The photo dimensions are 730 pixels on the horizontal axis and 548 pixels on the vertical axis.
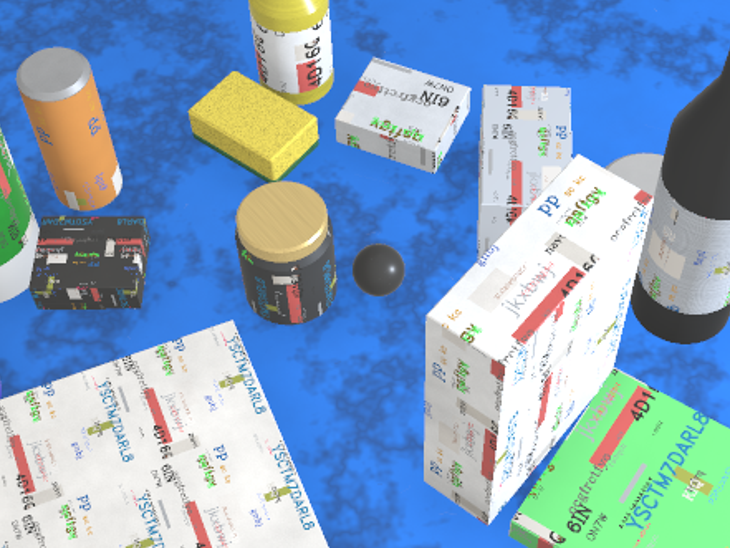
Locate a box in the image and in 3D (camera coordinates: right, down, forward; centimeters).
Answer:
(88, 527), at (-17.6, 16.1, 84.5)

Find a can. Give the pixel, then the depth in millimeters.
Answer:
(70, 128), 981 millimeters

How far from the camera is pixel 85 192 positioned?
3.414ft

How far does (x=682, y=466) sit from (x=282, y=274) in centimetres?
30.8

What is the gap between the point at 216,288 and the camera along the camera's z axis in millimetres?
1016

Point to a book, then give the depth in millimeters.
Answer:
(701, 532), 860 millimeters

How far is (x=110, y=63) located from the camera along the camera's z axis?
1157 mm

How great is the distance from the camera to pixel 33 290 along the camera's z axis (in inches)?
38.90

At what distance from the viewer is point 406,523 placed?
0.897 meters

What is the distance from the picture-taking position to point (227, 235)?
1.045 meters

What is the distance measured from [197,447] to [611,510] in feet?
0.913

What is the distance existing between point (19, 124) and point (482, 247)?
15.98 inches

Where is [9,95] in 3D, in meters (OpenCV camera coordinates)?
(-0.300, -0.151, 1.139)

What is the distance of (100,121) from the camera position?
1.003m

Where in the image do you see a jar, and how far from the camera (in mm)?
[287, 252], 919 mm

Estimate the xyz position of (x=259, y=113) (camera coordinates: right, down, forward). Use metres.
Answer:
(-0.085, -0.129, 1.074)

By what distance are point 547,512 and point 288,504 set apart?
0.565ft

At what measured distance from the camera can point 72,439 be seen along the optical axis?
0.882 metres
